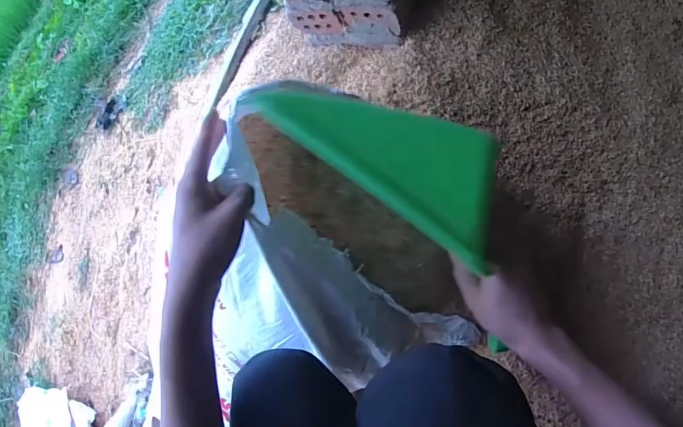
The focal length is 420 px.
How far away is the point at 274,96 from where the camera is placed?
34.7 cm

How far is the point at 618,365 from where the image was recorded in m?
0.514

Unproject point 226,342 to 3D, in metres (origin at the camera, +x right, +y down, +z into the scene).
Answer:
(-0.173, 0.179, 0.575)

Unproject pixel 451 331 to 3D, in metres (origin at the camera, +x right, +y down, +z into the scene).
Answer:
(0.148, 0.160, 0.537)

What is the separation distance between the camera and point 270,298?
1.610ft

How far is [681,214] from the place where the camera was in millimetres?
520

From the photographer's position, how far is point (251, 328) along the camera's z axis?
528 millimetres

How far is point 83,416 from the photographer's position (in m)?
1.132

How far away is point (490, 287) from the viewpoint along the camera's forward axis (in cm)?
41.6

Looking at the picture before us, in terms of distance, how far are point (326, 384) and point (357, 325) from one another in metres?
0.139

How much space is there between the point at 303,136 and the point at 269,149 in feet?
0.555

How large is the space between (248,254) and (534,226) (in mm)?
427

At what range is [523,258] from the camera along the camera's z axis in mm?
597

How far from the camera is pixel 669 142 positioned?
523 mm

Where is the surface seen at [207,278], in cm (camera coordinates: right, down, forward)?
(-11.0, 4.8, 32.7)

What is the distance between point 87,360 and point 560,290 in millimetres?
1539
